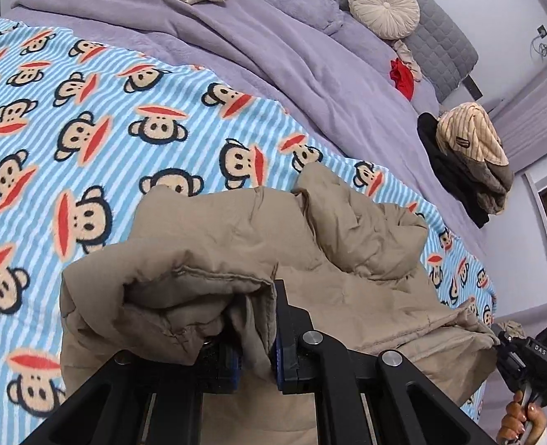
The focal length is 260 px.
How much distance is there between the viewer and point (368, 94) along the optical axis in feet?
2.080

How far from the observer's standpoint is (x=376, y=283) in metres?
0.330

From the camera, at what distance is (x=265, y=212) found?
285mm

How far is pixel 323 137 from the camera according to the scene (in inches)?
18.83

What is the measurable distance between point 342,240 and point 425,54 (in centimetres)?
145.1

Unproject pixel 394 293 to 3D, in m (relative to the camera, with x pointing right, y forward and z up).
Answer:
(0.172, 0.324, -0.099)

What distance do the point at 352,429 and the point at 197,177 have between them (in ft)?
1.010

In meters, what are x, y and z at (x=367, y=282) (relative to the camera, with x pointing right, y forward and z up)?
(0.124, 0.314, -0.078)

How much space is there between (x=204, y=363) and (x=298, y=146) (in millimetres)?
371

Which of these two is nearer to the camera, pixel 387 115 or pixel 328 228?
pixel 328 228

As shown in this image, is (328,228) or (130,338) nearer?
(130,338)

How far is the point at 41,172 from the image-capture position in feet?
0.662

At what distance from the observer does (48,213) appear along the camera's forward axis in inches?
7.67

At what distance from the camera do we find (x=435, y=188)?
0.621 m

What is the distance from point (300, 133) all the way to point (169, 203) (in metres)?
0.279

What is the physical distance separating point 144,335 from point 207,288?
2.3 cm

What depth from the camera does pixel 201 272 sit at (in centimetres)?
6.8

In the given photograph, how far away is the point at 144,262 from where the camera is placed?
0.058 m

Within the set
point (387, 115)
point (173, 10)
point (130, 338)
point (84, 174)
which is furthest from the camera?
point (387, 115)

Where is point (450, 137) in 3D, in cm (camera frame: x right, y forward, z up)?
(56.5, 63.4, 26.5)

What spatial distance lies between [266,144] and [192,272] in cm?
33.4

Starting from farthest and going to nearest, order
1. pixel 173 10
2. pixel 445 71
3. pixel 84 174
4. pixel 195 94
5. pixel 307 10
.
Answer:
pixel 445 71, pixel 307 10, pixel 173 10, pixel 195 94, pixel 84 174

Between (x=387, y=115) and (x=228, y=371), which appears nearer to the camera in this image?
(x=228, y=371)
